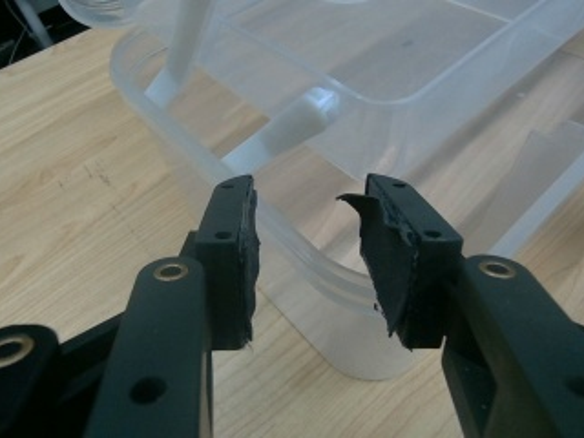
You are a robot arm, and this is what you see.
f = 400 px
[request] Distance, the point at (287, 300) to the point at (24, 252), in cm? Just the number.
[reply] 17.3
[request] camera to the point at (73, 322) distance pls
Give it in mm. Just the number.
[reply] 211
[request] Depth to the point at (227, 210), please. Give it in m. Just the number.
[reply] 0.094
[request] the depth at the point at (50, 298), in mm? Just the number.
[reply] 221
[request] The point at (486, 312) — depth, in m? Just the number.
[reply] 0.067
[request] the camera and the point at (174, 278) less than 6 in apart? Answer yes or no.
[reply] Yes.
